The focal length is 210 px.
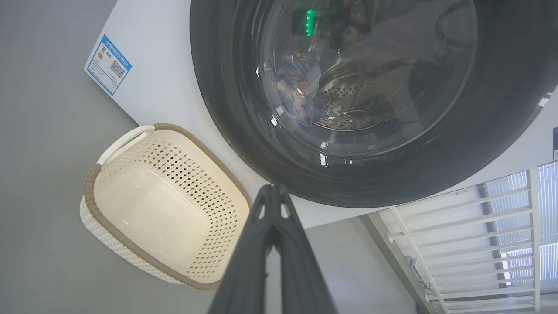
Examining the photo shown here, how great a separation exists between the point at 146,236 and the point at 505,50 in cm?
59.8

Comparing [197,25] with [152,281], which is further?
[152,281]

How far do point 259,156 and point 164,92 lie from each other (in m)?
0.215

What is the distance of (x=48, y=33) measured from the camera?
0.371 m

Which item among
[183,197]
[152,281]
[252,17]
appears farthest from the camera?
[183,197]

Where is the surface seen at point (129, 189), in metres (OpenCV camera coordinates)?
(-0.288, 0.073, 0.404)

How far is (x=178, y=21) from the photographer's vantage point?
312 mm

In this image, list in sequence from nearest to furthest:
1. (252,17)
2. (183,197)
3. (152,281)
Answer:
(252,17) → (152,281) → (183,197)

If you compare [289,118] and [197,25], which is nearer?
[197,25]

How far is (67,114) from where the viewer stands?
360mm

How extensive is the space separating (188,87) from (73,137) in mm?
218

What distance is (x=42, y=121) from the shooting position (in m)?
0.327

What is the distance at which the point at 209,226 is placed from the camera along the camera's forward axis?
494 millimetres

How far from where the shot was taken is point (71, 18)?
413 mm

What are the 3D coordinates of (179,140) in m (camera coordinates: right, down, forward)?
(-0.196, -0.023, 0.419)

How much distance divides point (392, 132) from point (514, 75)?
15.9 cm

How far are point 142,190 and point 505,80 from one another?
0.596 meters

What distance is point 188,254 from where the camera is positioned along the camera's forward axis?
1.433ft

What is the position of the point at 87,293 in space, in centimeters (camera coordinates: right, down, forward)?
(-28.3, 20.9, 29.7)

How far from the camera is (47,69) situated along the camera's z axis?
0.354 metres

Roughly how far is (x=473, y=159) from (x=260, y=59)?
345 millimetres

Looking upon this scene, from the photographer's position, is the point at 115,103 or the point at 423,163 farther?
the point at 115,103

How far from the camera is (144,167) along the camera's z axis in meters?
0.440
